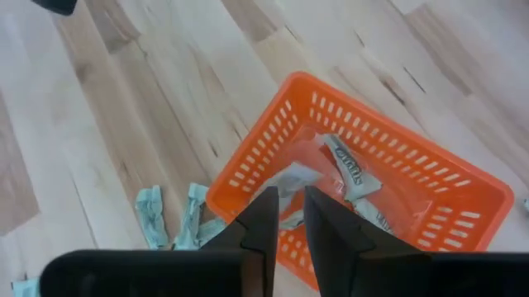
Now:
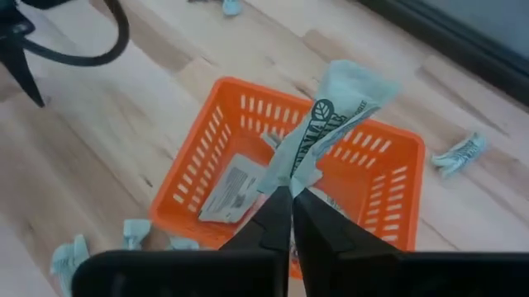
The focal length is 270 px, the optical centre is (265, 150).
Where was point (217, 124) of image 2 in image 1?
[284, 117]
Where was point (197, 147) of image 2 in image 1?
[259, 139]
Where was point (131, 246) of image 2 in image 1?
[191, 207]
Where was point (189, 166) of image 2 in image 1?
[249, 156]
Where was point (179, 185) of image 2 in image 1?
[237, 172]
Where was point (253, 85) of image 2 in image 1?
[326, 86]
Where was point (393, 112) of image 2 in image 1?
[495, 131]
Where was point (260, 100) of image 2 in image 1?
[332, 102]
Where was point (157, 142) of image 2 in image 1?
[228, 114]
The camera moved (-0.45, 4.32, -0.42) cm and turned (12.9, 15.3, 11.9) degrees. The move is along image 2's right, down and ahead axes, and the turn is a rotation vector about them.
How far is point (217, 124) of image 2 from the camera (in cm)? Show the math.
In image 1: (284, 117)
Lens distortion: small
Without the rotation = (284, 117) rotated by (-12.9, -15.3, -11.9) degrees = (210, 182)
Shift in y = 182 - 124 = 58 px
Pixels from centre = 182 - 150 = 32 px
Depth = (focal length * move down - pixels from centre * move ahead) / shift = (270 * 4.32 - 32 * (-0.42)) / 58 = (1166.4 - (-13.44)) / 58 = 1179.84 / 58 = 20.3 cm
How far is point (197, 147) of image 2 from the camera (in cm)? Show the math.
In image 1: (259, 139)
Lens distortion: small
Without the rotation = (259, 139) rotated by (-12.9, -15.3, -11.9) degrees = (188, 211)
Shift in y = 211 - 147 = 64 px
Pixels from centre = 211 - 150 = 61 px
Depth = (focal length * move down - pixels from centre * move ahead) / shift = (270 * 4.32 - 61 * (-0.42)) / 64 = (1166.4 - (-25.62)) / 64 = 1192.02 / 64 = 18.6 cm
